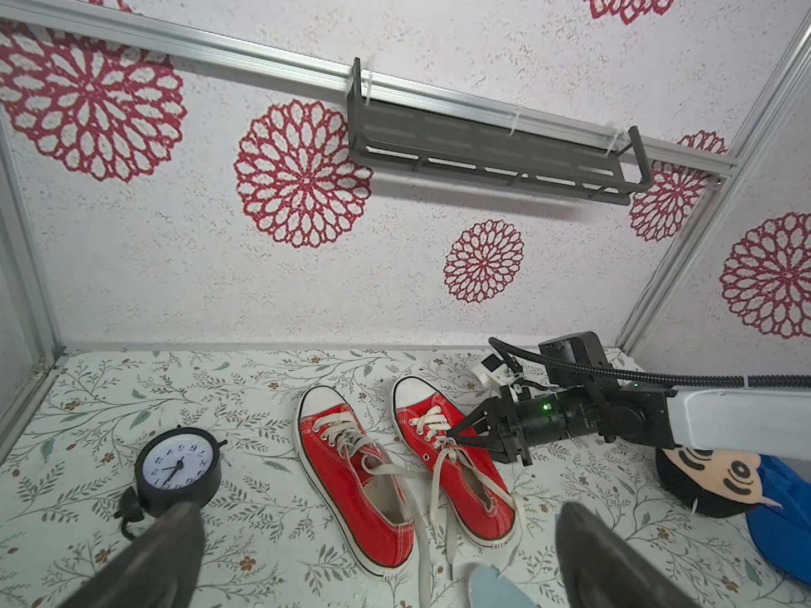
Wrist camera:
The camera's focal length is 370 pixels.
1. which way to nudge the arm for the red shoe at [351, 472], left or right
Left for the red shoe at [351, 472].
2. How far does the hand need to go straight ahead to be even with the red shoe at [351, 472]? (Unit: metres)
0.247 m more.
